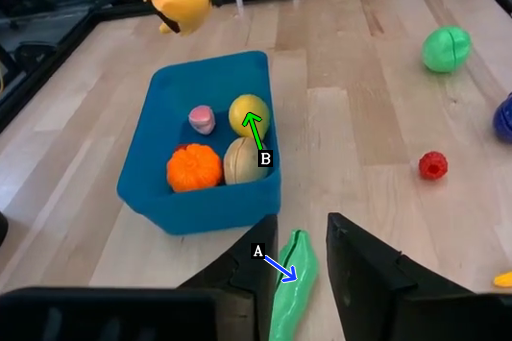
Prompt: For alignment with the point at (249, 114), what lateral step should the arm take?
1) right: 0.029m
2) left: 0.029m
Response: 2) left: 0.029m

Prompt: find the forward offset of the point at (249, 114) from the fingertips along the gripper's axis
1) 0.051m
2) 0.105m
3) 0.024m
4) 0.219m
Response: 4) 0.219m

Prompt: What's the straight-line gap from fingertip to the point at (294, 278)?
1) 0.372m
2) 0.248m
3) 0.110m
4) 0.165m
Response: 3) 0.110m

